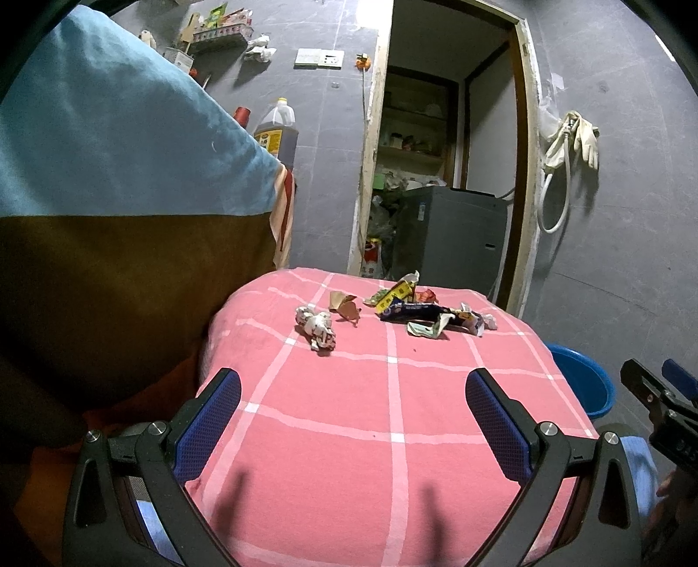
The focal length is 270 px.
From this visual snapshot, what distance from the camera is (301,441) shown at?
15.4cm

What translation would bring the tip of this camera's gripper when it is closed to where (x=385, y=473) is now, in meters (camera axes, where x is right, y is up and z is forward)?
(0.021, -0.074, 0.005)

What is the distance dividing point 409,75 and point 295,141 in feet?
6.416

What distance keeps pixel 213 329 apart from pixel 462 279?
1293 mm

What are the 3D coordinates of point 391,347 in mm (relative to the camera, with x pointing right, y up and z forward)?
(44, -58, 282)

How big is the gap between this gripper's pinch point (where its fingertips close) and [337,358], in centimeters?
13.1

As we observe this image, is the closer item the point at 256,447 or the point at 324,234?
the point at 256,447

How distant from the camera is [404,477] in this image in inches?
5.20

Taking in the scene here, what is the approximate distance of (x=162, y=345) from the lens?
0.207 meters

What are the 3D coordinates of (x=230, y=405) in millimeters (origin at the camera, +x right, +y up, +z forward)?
(-51, -47, 98)

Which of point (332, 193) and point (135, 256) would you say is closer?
point (135, 256)

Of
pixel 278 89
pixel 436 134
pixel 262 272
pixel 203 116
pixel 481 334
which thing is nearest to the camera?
pixel 203 116

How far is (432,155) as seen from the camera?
1.959 metres

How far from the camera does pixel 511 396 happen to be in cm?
21.5

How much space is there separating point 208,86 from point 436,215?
117.4 cm

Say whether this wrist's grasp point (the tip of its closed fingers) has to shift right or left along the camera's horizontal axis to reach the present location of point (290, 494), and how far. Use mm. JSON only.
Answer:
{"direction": "left", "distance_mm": 33}

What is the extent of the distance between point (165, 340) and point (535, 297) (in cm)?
124.3

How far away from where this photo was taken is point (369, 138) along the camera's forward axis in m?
0.796

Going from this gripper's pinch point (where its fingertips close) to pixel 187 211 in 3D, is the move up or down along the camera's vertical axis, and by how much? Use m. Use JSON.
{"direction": "up", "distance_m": 0.115}

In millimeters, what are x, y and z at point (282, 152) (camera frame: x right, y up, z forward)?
(-187, 384, 641)

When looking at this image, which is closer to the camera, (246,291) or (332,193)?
(246,291)

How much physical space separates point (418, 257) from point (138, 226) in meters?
1.293

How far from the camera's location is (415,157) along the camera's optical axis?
1.977m

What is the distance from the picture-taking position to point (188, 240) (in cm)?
23.0

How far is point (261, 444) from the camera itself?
0.473 ft

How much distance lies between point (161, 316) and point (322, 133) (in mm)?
805

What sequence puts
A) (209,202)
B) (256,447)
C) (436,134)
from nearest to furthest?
(256,447) → (209,202) → (436,134)
